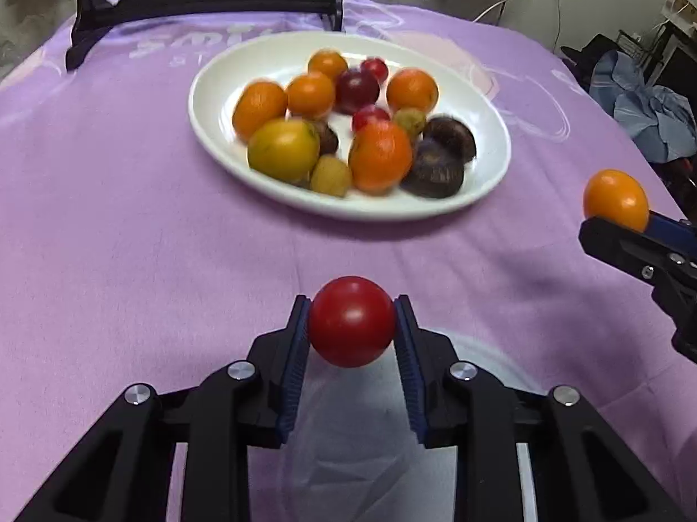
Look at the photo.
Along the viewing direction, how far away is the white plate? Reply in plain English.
The white plate has a depth from the camera of 30.6 centimeters.
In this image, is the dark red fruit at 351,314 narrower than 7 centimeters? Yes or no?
yes
